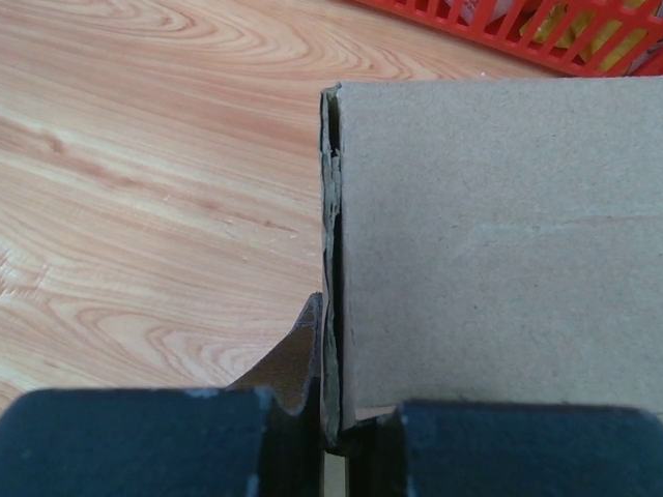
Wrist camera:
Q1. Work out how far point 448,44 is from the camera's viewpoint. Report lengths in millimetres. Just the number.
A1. 304

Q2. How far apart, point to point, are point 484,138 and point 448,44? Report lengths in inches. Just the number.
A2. 10.5

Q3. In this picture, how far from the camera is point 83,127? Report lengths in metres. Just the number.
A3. 0.293

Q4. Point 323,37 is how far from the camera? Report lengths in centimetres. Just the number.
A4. 30.8

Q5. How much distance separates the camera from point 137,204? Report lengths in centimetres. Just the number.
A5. 27.6

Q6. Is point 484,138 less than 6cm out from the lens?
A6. no

